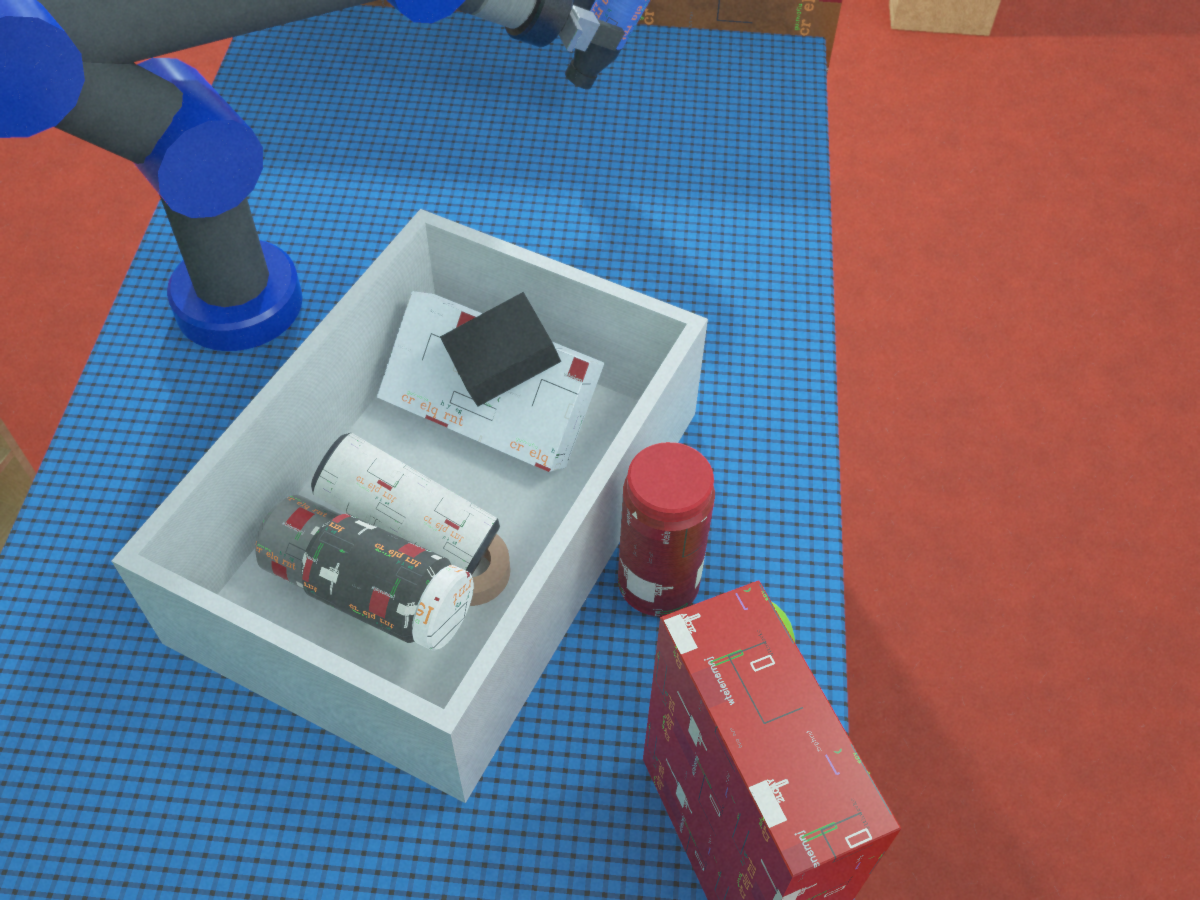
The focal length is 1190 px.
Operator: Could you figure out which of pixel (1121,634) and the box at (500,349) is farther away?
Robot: pixel (1121,634)
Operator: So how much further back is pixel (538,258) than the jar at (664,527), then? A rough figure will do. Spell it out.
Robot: sixteen centimetres
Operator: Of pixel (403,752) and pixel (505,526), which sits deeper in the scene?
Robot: pixel (505,526)
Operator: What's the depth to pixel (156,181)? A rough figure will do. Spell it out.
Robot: eighty-eight centimetres
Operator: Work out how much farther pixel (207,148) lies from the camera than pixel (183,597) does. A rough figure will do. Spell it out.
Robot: twelve centimetres
